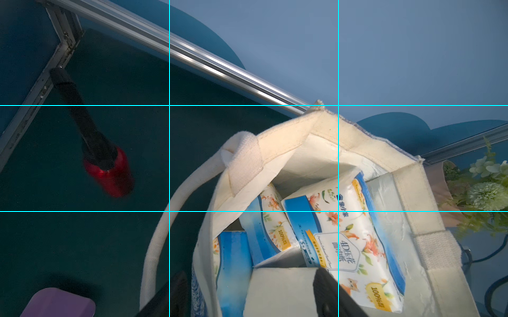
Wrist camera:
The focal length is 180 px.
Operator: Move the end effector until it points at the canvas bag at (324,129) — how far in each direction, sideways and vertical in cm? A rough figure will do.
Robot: right: 7 centimetres, up: 4 centimetres
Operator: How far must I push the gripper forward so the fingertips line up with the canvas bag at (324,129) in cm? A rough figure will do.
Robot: about 11 centimetres
